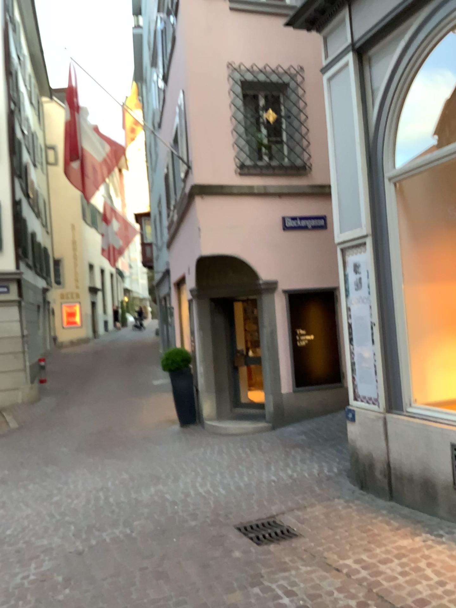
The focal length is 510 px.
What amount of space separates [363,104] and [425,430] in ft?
9.93

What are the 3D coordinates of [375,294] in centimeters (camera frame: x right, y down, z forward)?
(135, -3, 462)

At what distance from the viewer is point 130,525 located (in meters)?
4.47

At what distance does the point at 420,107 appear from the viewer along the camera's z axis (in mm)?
4469

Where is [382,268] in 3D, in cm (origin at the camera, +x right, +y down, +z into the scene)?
(139, -26, 457)

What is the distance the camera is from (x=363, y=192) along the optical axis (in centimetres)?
481

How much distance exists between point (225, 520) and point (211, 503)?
1.49 feet

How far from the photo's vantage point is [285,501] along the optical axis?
4.75 meters

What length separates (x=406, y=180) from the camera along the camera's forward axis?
4.62 m

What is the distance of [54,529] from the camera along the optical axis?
457cm

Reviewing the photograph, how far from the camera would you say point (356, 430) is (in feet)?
15.6

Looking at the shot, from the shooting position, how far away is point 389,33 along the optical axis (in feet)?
14.3

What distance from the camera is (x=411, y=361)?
4508 millimetres

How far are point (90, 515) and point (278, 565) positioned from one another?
84.3 inches

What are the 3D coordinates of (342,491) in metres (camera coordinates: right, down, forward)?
(1.10, 1.85, 4.86)

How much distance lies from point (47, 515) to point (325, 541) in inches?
108

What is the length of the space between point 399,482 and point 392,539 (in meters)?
0.72
